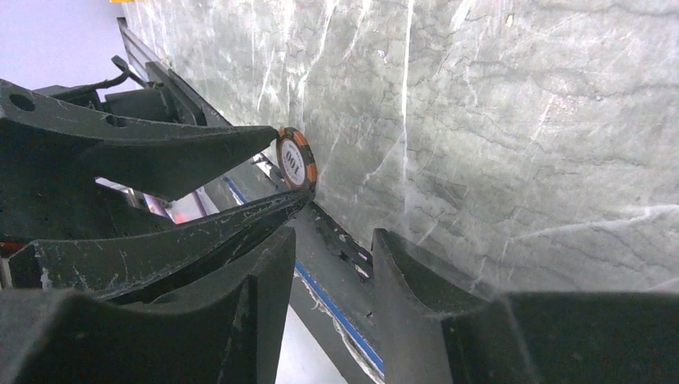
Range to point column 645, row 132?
It's about 6.8 cm away.
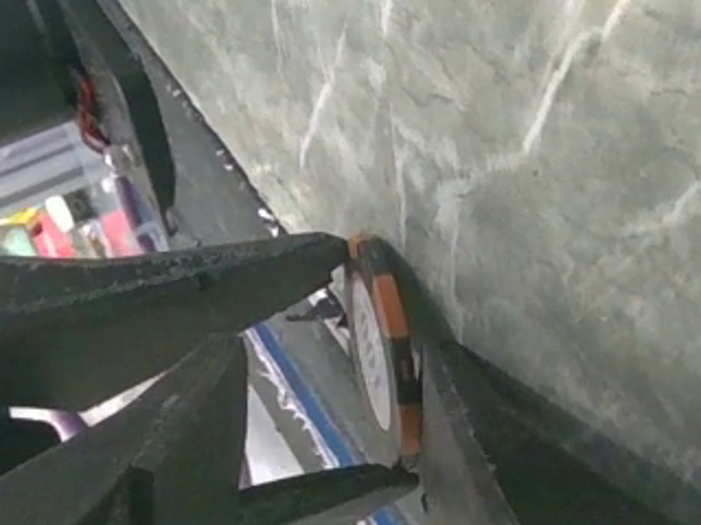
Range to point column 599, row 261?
It's about 9.6 cm away.
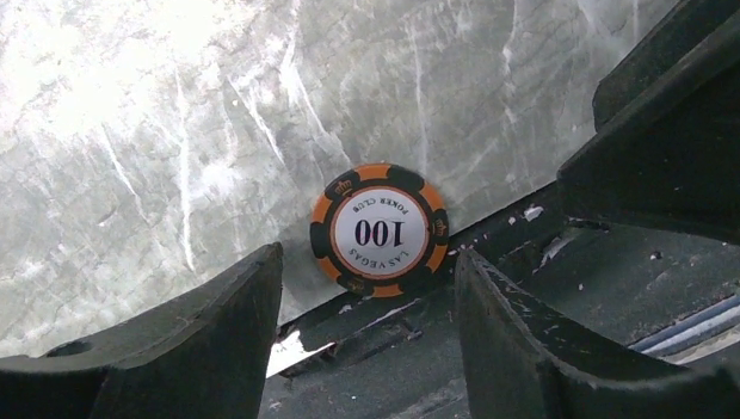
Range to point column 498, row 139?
It's about 14.3 cm away.
